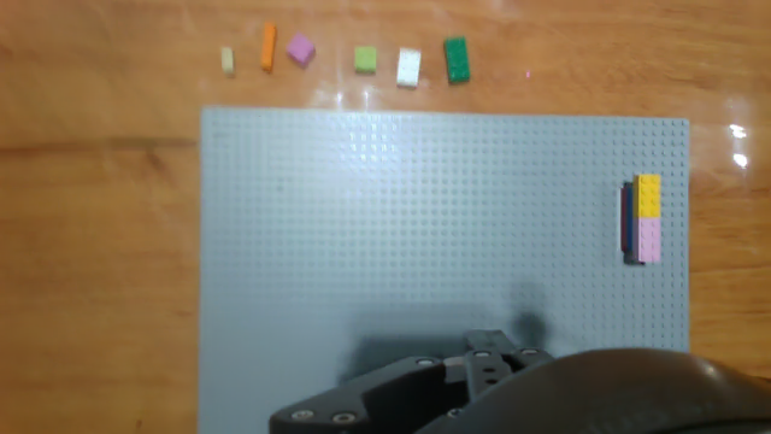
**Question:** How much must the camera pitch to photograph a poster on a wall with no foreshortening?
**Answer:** 87°

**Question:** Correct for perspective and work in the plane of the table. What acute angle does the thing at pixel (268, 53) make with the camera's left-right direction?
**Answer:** 82°

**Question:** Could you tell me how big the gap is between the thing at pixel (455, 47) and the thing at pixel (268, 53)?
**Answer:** 127 millimeters

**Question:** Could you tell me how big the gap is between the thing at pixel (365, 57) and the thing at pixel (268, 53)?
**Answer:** 60 millimeters

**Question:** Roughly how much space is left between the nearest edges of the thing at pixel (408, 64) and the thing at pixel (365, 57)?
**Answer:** 17 millimeters

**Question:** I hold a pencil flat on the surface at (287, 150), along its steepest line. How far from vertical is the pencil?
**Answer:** 90°

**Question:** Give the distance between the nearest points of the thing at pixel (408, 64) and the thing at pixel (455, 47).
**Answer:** 19 millimeters

